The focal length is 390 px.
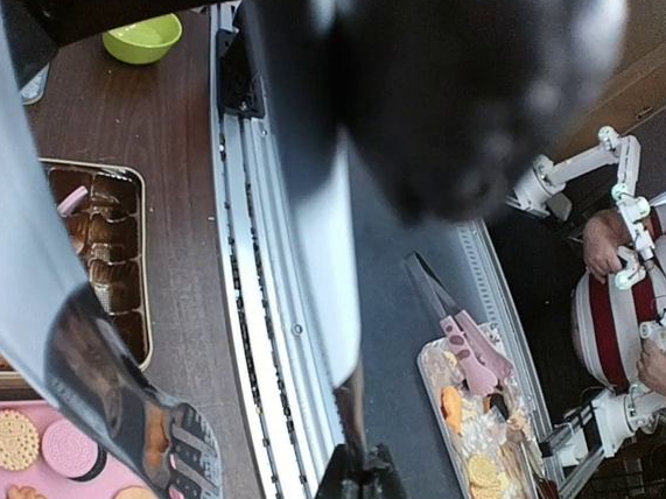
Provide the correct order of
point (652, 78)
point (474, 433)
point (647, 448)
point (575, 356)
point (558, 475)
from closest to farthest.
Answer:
point (474, 433) → point (558, 475) → point (575, 356) → point (652, 78) → point (647, 448)

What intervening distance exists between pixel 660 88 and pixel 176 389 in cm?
285.8

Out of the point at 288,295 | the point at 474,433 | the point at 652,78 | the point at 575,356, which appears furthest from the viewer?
the point at 652,78

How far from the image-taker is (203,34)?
0.553 m

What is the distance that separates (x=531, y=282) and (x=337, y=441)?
635 mm

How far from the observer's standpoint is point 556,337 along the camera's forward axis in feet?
2.614

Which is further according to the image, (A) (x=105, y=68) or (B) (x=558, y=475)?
(B) (x=558, y=475)

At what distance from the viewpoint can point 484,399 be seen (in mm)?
505

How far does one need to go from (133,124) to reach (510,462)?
0.674 meters

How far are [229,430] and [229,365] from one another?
0.206 ft

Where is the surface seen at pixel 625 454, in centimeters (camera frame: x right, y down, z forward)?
(211.3, 149.1, 202.9)

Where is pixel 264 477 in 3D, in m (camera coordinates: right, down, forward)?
(-0.067, 0.211, 0.321)

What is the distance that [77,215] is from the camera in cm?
28.7

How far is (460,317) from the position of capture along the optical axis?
535mm

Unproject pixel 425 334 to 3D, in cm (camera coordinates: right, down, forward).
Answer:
(12.8, 11.7, 52.7)

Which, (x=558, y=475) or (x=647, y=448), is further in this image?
(x=647, y=448)

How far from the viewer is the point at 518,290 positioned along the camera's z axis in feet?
2.495

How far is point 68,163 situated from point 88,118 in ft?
0.405

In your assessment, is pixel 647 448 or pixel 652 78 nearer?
pixel 652 78

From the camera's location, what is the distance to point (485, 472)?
43.6cm

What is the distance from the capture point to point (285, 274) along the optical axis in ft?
1.443

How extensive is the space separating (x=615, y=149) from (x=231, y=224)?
2.950 feet

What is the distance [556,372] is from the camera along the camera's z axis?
28.76 inches
